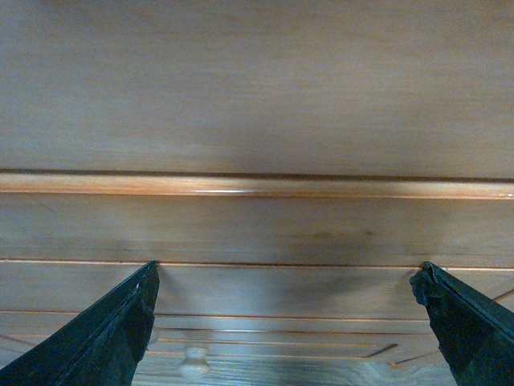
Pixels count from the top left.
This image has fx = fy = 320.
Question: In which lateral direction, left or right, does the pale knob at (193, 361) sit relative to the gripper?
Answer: Left for the pale knob at (193, 361).

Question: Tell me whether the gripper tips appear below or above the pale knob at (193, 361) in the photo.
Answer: In the photo, the gripper tips are above the pale knob at (193, 361).

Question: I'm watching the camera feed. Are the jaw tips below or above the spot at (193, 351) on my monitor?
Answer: The jaw tips appear above the spot at (193, 351) in the image.

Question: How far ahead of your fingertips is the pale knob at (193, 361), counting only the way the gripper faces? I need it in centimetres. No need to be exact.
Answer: 6 centimetres ahead.

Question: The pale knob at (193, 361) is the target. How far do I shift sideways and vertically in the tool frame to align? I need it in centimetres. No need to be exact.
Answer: Move 5 centimetres to the left and 15 centimetres down.

